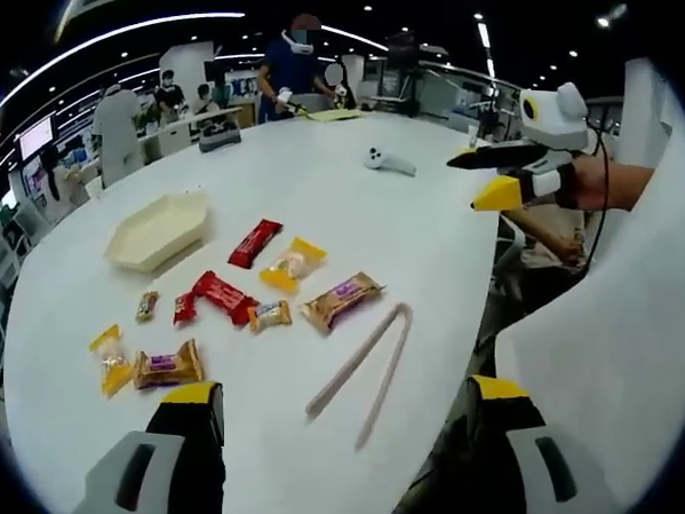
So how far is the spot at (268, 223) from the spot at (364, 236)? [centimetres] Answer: 14.2 centimetres
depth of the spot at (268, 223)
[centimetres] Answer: 34.3 centimetres
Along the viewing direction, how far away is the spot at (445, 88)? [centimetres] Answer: 408.1 centimetres
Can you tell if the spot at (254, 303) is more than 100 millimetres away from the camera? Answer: Yes
